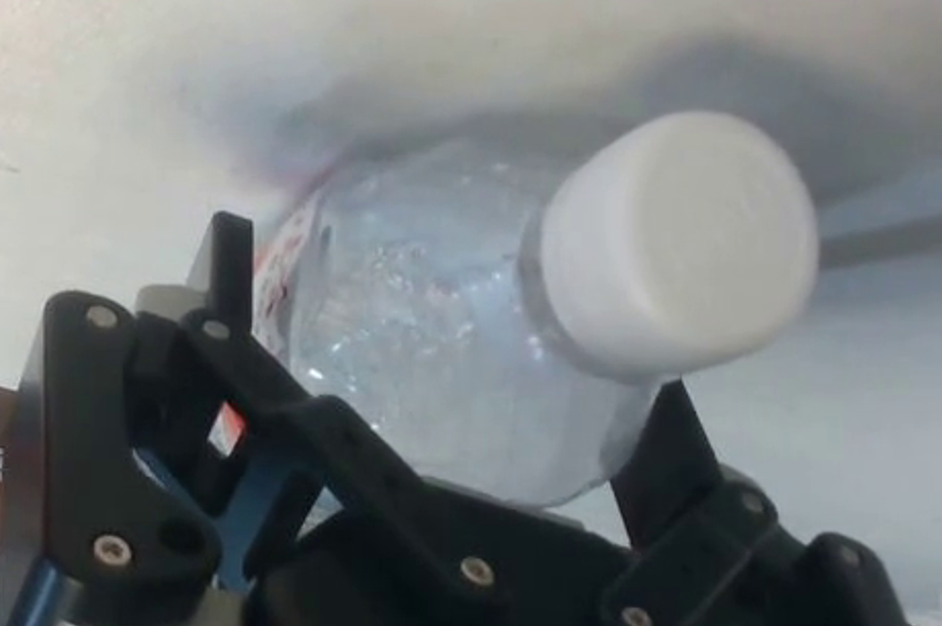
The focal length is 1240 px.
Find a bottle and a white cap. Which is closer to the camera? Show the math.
Bottle: at (502, 305), depth ≈ 18.7 cm
White cap: at (680, 236), depth ≈ 15.4 cm
Compare the depths: 15.4 < 18.7
Closer to the camera: white cap
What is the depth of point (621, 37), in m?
0.176
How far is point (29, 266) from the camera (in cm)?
34.9
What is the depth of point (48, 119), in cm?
24.1
